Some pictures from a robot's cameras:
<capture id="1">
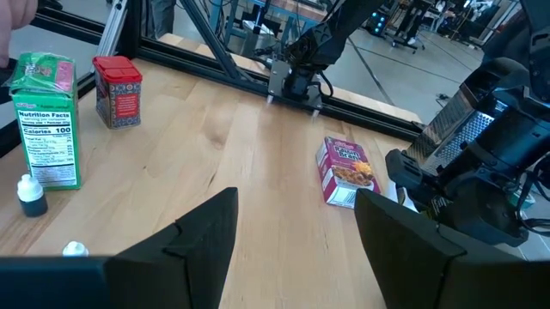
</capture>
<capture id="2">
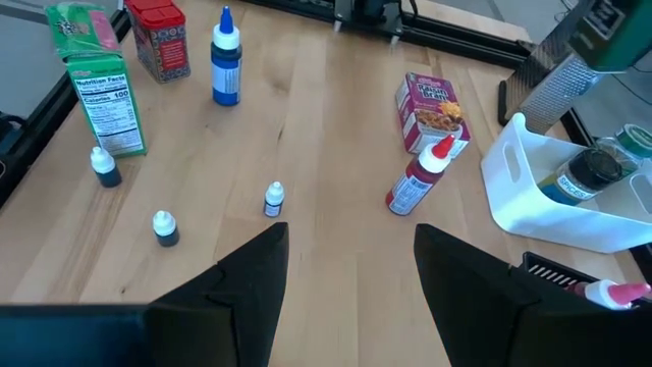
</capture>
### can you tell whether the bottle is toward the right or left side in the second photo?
right

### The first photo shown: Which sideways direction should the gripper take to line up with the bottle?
left

